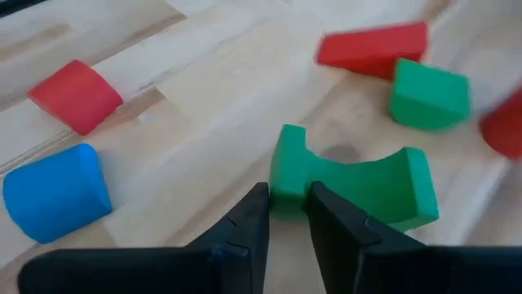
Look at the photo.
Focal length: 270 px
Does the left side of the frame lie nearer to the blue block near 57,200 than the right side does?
yes
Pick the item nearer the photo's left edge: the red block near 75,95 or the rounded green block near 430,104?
the red block
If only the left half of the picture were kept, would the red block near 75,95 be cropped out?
no
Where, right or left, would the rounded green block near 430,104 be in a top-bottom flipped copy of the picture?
right
